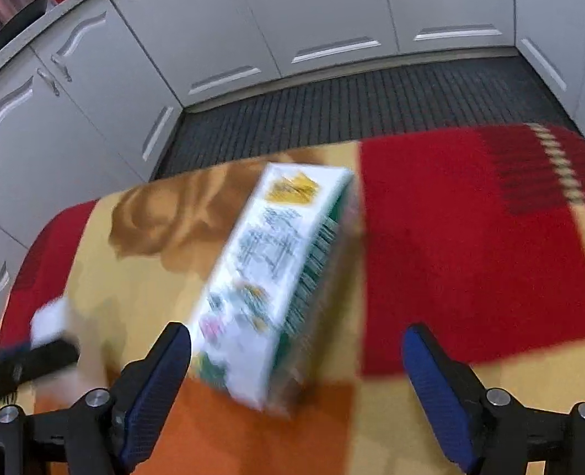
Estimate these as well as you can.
The image puts the spot at (551, 48) at a depth of 667 mm.
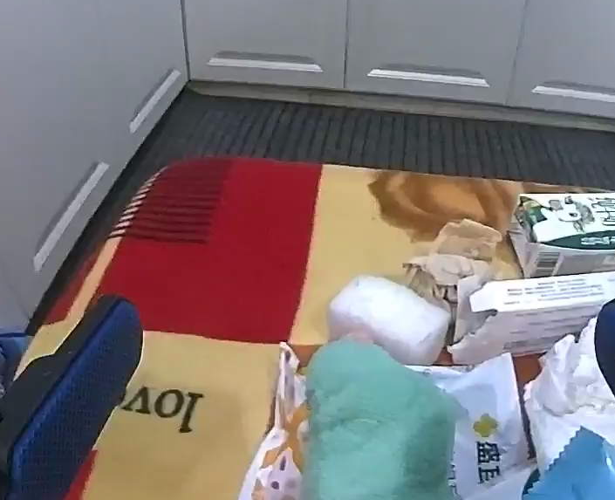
The image puts the spot at (227, 112) at a depth of 1452 mm.
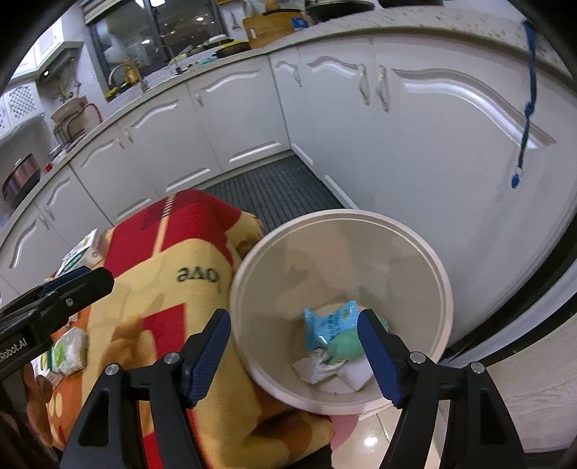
The image puts the spot at (374, 298) at a depth of 407 mm.
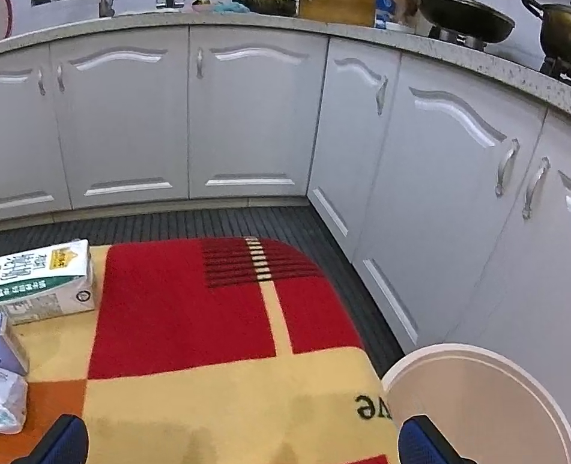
The image puts the spot at (543, 297) at a depth of 475 mm.
